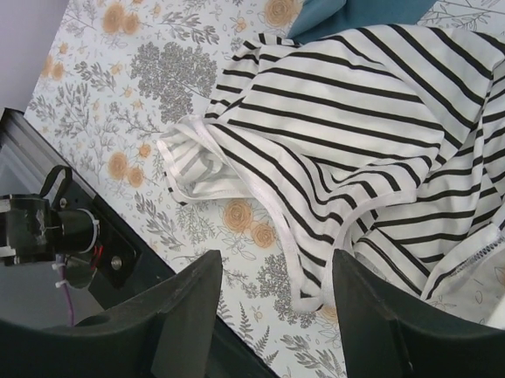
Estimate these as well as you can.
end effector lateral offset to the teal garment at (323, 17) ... Right: 42 mm
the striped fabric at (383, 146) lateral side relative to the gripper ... Right
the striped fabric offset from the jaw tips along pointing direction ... 158 mm
